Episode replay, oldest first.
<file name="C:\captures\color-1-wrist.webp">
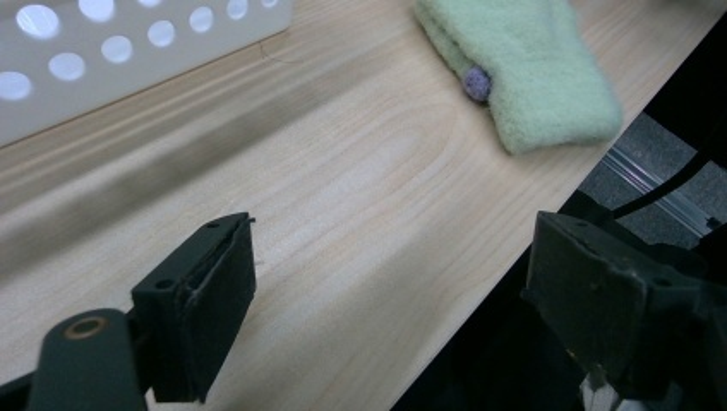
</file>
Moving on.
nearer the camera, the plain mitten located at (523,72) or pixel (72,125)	pixel (72,125)
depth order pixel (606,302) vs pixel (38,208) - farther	pixel (38,208)
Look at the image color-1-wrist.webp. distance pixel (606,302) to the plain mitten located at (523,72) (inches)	4.8
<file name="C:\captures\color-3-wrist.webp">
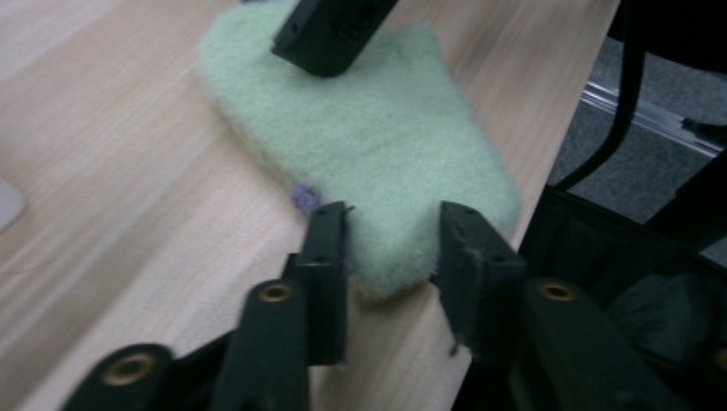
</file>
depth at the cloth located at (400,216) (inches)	3.8
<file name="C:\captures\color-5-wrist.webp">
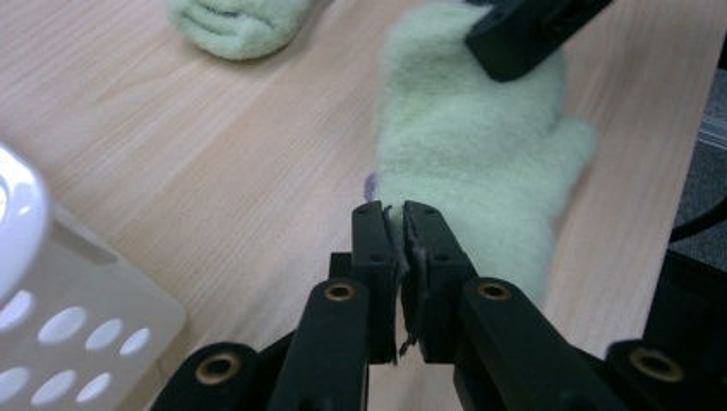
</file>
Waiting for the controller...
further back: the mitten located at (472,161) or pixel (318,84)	pixel (318,84)
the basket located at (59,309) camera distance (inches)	3.1
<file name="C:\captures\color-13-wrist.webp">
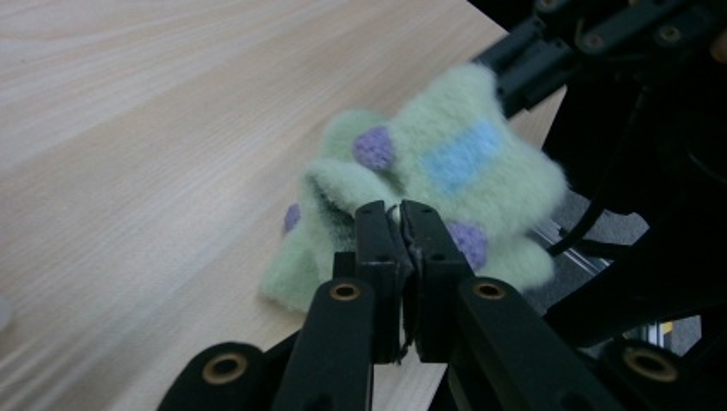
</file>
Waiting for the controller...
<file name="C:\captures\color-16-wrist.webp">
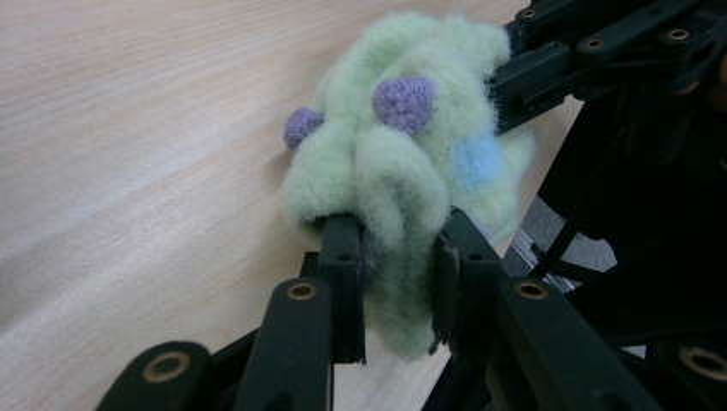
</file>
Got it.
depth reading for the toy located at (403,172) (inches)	3.3
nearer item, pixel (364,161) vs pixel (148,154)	pixel (364,161)
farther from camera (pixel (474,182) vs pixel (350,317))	pixel (474,182)
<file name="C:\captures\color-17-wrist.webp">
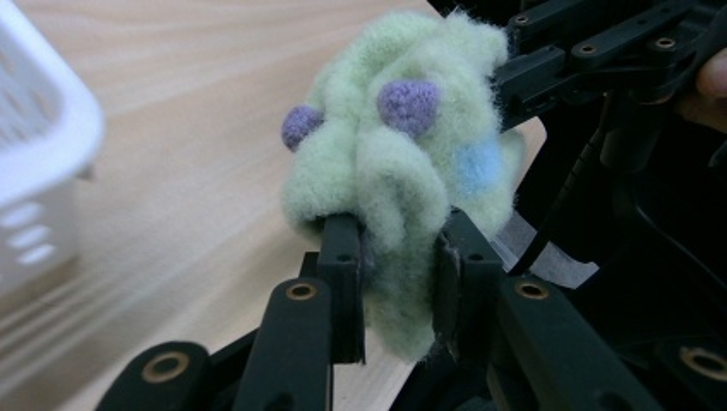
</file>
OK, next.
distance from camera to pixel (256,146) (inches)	8.3
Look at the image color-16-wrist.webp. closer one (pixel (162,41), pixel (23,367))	pixel (23,367)
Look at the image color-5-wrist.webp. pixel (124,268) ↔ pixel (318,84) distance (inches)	5.2
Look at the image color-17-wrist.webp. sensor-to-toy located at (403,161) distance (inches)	3.3
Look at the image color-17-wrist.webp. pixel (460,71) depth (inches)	3.8
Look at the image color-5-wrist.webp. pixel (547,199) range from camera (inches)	4.3
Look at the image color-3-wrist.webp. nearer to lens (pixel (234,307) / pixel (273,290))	pixel (273,290)
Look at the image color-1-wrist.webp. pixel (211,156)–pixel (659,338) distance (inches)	5.1
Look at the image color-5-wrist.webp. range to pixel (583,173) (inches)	6.4
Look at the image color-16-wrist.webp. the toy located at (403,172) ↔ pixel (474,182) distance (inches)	0.9
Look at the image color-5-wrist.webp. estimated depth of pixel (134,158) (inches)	6.7
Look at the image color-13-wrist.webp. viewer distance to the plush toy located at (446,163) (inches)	4.8
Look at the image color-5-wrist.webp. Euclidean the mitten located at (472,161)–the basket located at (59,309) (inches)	4.2
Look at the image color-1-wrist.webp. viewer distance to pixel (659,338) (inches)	2.4
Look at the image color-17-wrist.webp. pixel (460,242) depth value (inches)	3.1
